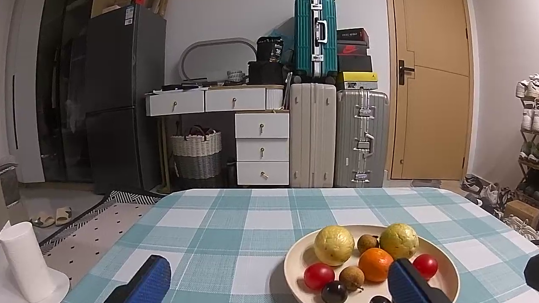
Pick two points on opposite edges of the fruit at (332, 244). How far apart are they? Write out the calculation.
Real span ≈ 5.7 cm
Opposite edges: (315, 237), (351, 252)
Apparent span = √((351 − 315)² + (252 − 237)²) = 39 px
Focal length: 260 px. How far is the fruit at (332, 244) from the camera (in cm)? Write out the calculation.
Distance from the camera = focal length × real span ÷ apparent span = 260 × 5.7 ÷ 39 = 38.0 cm
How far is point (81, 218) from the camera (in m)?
1.67
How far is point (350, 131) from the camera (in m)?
1.98
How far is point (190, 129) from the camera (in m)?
2.18
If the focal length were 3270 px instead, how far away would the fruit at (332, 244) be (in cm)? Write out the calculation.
Distance from the camera = focal length × real span ÷ apparent span = 3270 × 5.7 ÷ 39 = 477.9 cm
